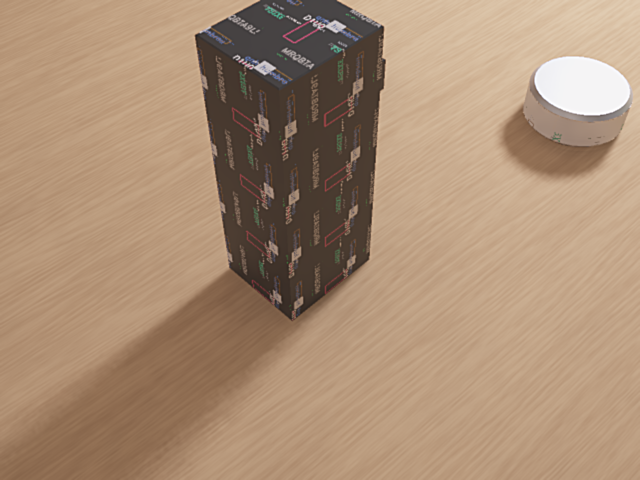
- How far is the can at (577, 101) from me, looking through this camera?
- Its depth is about 641 millimeters.
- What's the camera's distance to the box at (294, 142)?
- Close to 426 millimeters.
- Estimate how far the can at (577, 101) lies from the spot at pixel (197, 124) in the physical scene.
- Just about 318 millimeters.
